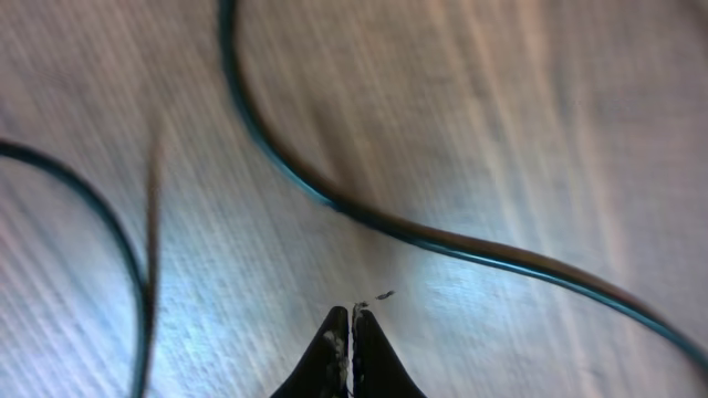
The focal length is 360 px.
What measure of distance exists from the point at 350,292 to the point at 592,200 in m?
0.088

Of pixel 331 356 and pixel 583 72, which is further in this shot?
pixel 583 72

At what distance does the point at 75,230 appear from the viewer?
0.120 meters

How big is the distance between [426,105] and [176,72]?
80 mm

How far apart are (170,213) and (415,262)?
84 mm

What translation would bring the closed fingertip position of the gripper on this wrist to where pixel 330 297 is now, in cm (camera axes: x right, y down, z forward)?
(-0.8, 0.0, 3.0)

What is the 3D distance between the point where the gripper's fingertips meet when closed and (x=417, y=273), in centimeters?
3.7

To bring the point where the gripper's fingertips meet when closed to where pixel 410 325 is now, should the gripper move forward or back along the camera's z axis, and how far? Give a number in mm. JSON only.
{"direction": "forward", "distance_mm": 32}

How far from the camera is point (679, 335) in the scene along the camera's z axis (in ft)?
0.423

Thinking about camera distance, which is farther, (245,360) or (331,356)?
(245,360)

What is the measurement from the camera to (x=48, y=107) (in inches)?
4.47

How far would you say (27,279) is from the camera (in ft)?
0.402

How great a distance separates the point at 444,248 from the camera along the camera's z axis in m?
0.122

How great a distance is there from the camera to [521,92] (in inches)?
4.51

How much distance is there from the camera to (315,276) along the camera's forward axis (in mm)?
124

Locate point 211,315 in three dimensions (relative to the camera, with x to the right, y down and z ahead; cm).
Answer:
(-5.0, 4.1, 12.5)

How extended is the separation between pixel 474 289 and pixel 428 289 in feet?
0.052

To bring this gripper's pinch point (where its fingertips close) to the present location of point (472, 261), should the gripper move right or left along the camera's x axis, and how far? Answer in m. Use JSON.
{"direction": "right", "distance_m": 0.041}

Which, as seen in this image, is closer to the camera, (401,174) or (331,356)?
(331,356)

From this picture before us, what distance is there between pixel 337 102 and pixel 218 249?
63 mm

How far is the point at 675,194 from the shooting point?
0.120 metres

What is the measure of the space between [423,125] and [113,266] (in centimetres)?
11.5

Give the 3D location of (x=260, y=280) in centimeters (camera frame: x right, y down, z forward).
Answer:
(-3.3, 2.8, 12.4)

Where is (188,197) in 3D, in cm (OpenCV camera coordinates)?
(-5.5, -0.1, 11.9)

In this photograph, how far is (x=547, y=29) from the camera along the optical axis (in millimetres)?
112
